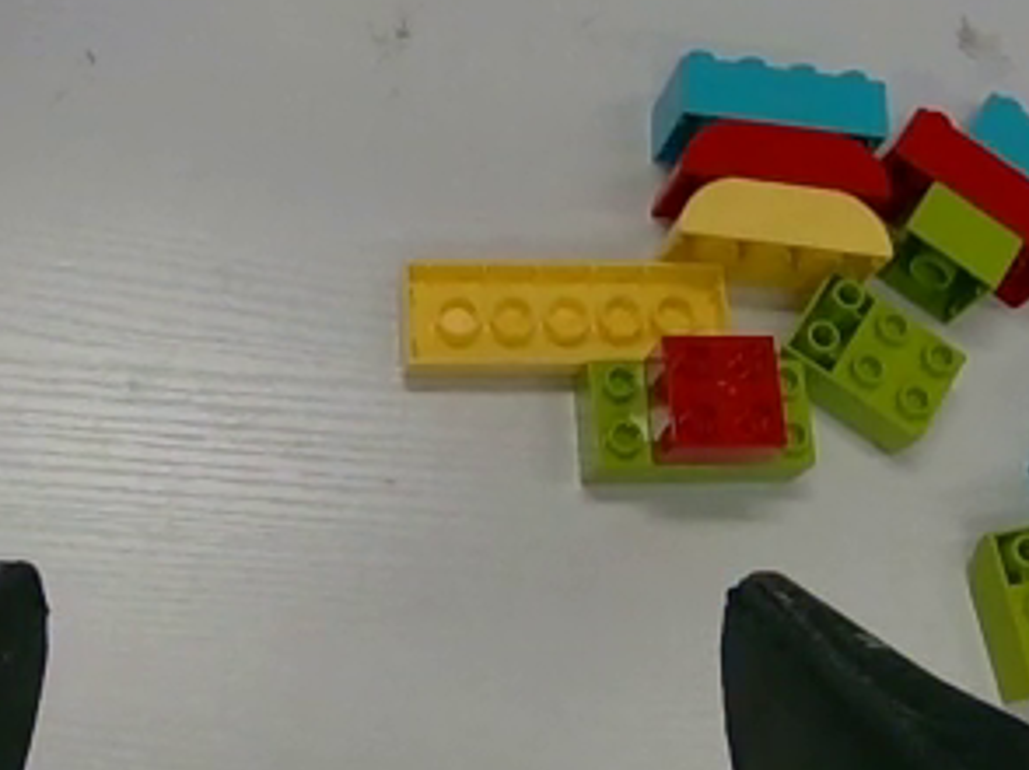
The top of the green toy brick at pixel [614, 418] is 26 millimeters above the table.
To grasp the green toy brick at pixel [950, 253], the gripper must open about 31 millimeters.
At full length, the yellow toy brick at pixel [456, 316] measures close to 96 millimeters.
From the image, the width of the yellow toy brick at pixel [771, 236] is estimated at 31 millimeters.
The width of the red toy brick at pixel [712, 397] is 34 millimeters.
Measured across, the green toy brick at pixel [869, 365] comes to 45 millimeters.
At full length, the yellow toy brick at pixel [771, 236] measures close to 62 millimeters.
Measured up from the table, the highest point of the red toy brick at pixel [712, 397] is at 41 millimeters.
